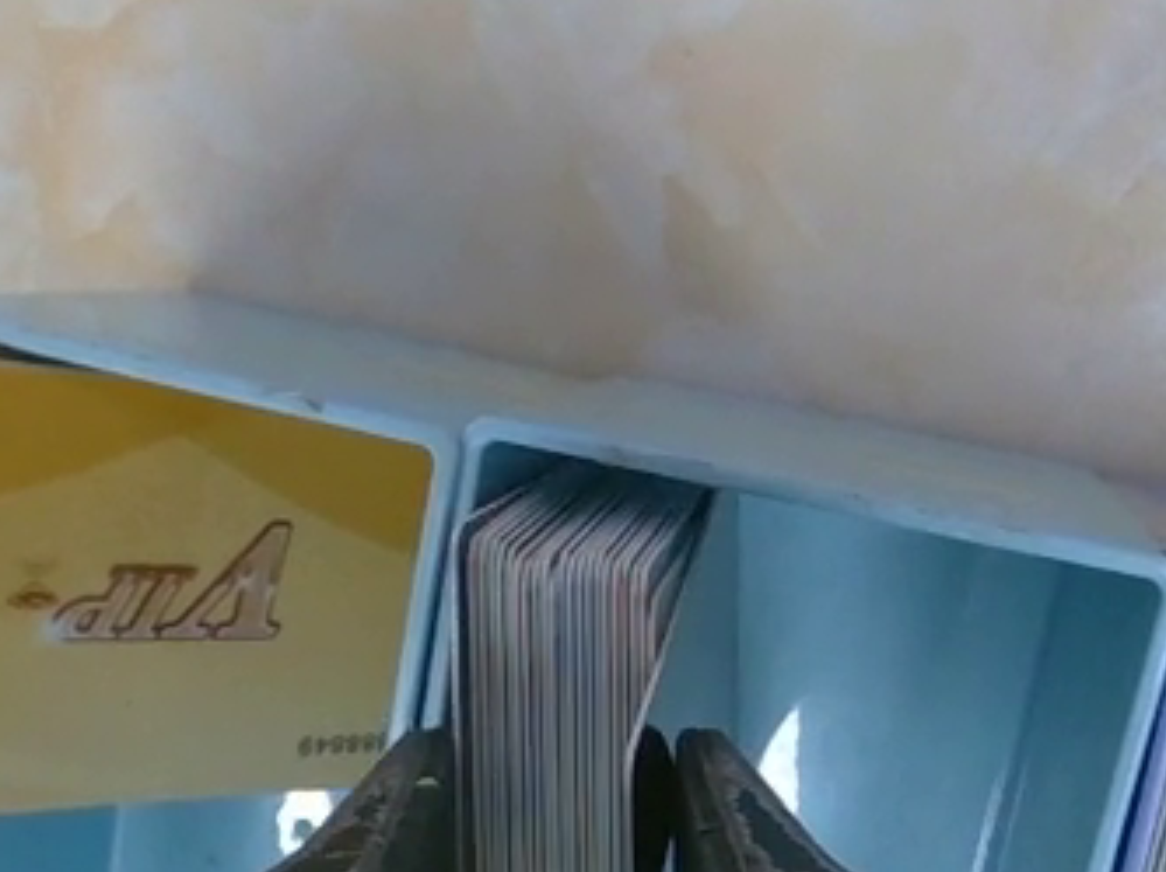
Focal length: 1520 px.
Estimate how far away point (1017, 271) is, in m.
0.214
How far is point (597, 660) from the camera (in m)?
0.145
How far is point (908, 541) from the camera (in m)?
0.222
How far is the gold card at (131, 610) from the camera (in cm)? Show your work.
True size: about 5.2 cm
Opposite edges: (119, 800), (147, 384)
Size in the image = sqrt((147 - 119)^2 + (800 - 384)^2) = 417 px
Depth = focal length * true size / size in the image = 1520 * 5.2 / 417 = 19.0 cm
